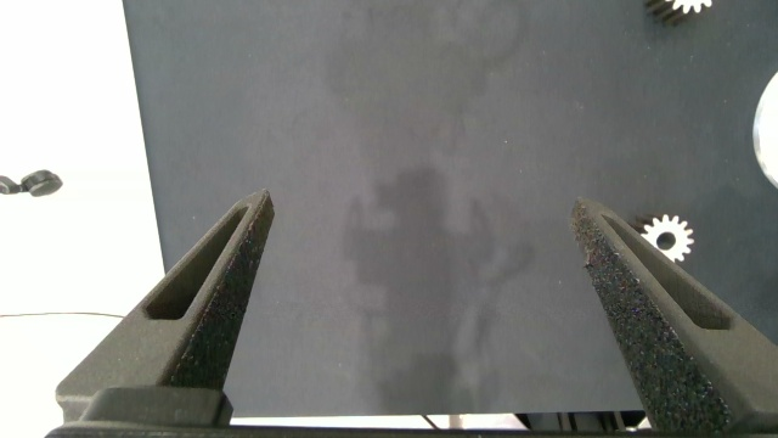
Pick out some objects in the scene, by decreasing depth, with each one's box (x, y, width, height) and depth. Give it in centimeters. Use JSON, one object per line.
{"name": "white round object", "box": [754, 73, 24, 114], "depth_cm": 30.9}
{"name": "white plastic gear", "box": [642, 214, 52, 49], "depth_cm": 30.8}
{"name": "black plastic part", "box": [56, 191, 218, 231], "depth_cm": 7.3}
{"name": "black plastic part", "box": [573, 200, 205, 233], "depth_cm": 7.1}
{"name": "black plastic part", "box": [79, 387, 153, 40], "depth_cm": 6.0}

